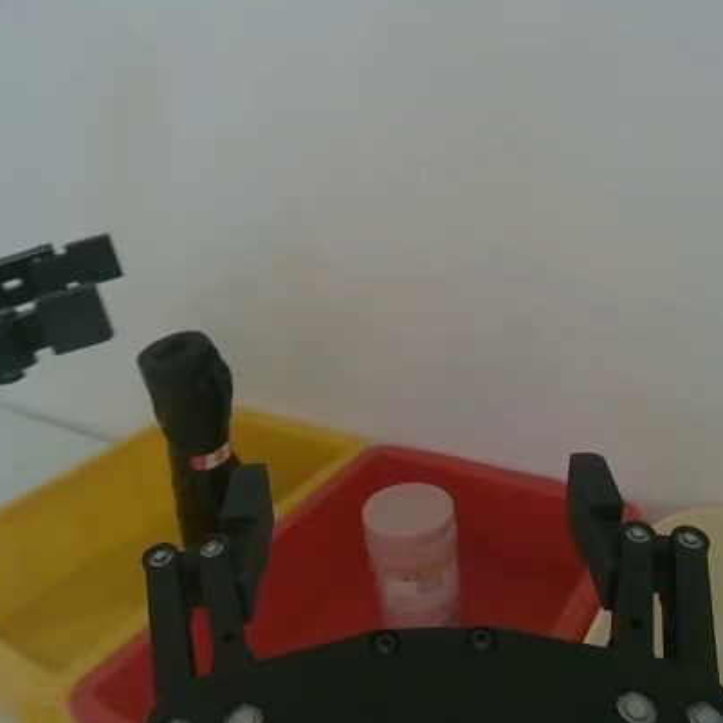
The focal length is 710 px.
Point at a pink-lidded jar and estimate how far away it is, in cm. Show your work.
Pixel: (410, 516)
Endpoints: (371, 558), (455, 552)
Size in pixels = √((455 − 371)² + (558 − 552)²) = 84 px
Actual size ≈ 4.5 cm
Depth = focal length × actual size / size in pixels = 710 × 4.5 / 84 = 38.0 cm
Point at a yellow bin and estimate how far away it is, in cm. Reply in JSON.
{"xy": [20, 601], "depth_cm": 46.0}
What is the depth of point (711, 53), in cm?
29.5
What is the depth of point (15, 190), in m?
0.646
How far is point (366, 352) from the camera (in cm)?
47.9
